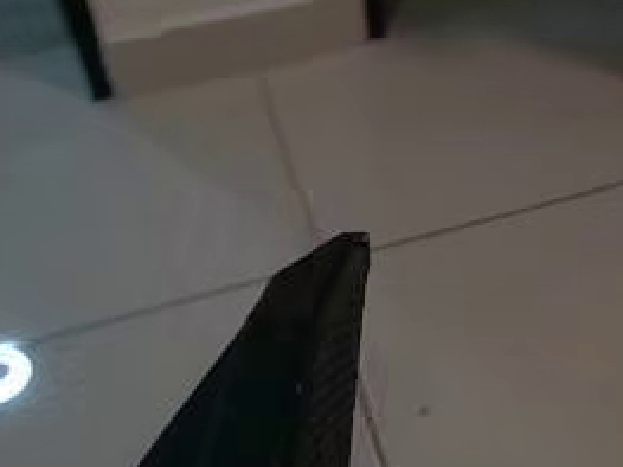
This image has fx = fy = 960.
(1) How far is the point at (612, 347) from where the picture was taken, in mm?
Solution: 888
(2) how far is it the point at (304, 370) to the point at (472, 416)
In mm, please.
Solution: 814
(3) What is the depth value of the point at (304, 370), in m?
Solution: 0.083
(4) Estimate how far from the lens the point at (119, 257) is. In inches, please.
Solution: 40.8
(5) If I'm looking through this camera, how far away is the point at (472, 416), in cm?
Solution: 86.9
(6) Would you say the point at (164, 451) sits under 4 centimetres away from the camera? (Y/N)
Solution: N
